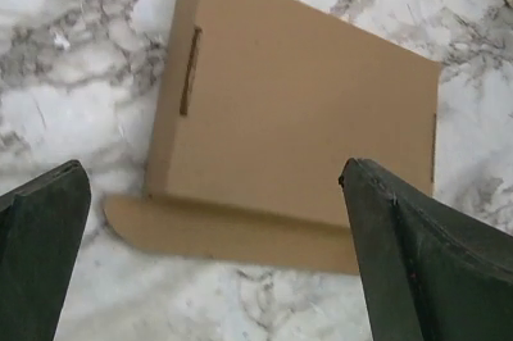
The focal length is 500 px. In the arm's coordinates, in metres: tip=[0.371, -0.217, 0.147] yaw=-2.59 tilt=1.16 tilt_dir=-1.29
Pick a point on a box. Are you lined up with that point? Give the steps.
Box: at (277, 91)
Spot straight below the gripper: (90, 190)
Gap right in the image ≈ 0.095 m
Gap up in the image ≈ 0.058 m
Image right, in the arm's axes = (cos(yaw), sin(yaw)) = (cos(-2.59), sin(-2.59)) = (-0.852, -0.524)
Image up, in the arm's axes = (-sin(yaw), cos(yaw)) = (0.524, -0.852)
Move = gap right * image right + gap up * image up = 0.095 * (-0.852, -0.524) + 0.058 * (0.524, -0.852) = (-0.051, -0.099) m
New position = tip + move = (0.371, -0.217) + (-0.051, -0.099) = (0.320, -0.316) m
Length of the move = sqrt((-0.051)^2 + (-0.099)^2) = 0.111 m
Lined up (within 0.02 m)? 0.111 >= 0.02, so no
